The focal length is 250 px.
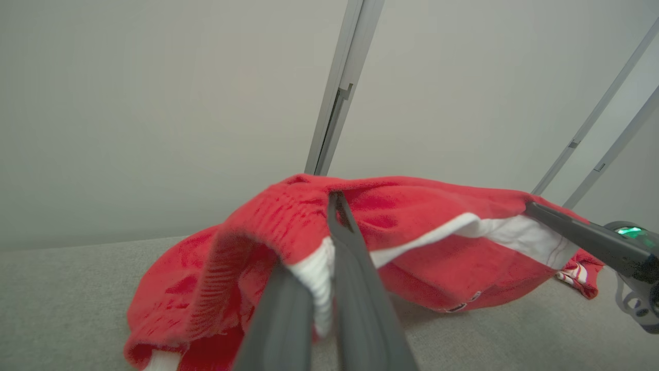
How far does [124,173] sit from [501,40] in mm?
836

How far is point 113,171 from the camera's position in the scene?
436 mm

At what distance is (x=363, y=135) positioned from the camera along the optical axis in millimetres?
583

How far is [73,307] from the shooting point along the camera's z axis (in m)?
0.197

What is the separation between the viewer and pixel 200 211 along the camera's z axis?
53.7cm

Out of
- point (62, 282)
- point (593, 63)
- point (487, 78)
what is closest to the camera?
point (62, 282)

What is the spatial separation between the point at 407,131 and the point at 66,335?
635 mm

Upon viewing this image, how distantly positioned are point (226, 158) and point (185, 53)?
191mm

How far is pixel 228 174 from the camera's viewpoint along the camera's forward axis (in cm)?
51.6

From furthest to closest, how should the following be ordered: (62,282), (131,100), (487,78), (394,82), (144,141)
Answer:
(487,78) > (394,82) > (144,141) > (131,100) > (62,282)

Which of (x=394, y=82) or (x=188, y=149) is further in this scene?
(x=394, y=82)

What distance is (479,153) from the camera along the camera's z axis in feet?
2.510

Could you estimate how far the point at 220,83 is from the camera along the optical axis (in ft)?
1.387

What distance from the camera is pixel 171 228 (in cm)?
53.3

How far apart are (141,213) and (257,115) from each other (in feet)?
1.002

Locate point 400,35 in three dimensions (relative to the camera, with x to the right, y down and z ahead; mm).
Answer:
(139, -277, 486)

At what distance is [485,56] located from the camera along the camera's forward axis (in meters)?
0.579

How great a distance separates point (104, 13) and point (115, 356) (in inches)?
16.25

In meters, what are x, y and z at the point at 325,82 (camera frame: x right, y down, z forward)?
(-0.007, -0.184, 0.484)

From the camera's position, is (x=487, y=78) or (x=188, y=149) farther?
(x=487, y=78)

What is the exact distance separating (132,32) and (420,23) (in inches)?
19.20

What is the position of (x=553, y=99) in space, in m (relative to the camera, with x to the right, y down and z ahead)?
(0.690, -0.243, 0.749)

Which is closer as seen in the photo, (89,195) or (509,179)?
(89,195)
